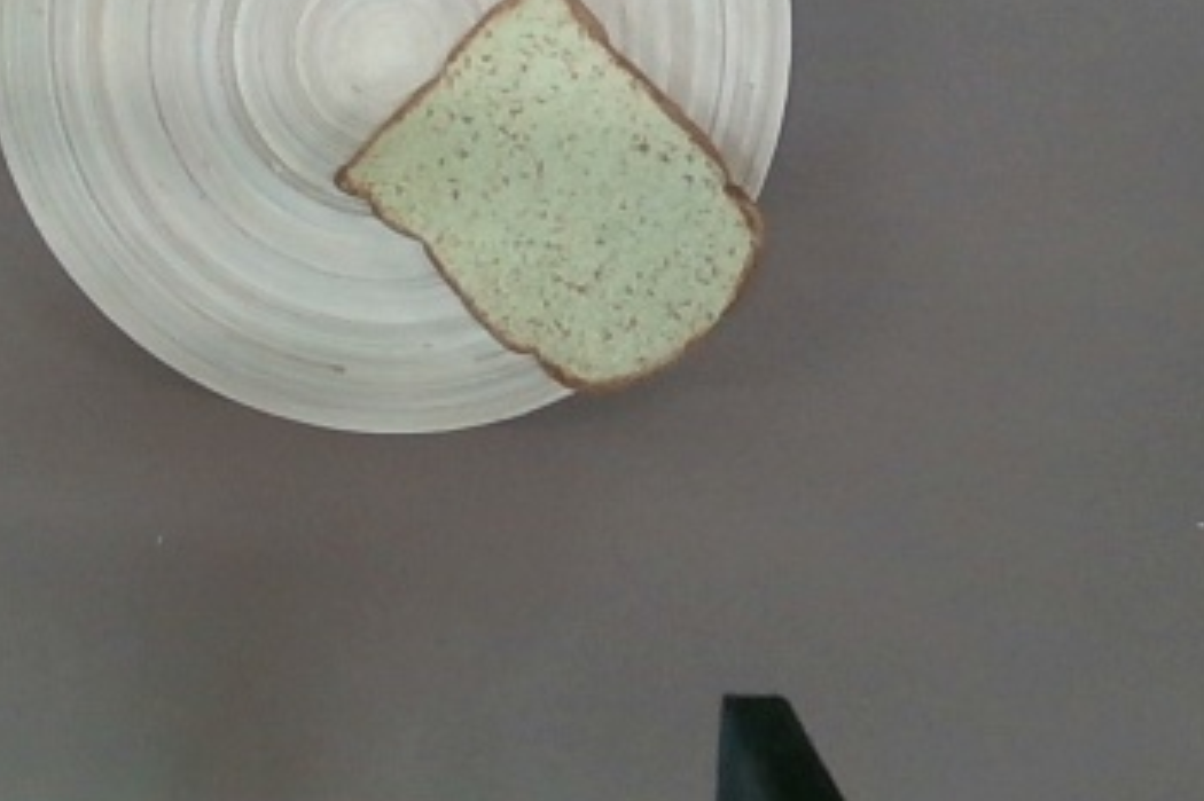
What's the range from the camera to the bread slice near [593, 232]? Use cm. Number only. 50.2
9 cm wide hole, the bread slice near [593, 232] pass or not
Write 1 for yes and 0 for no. 0
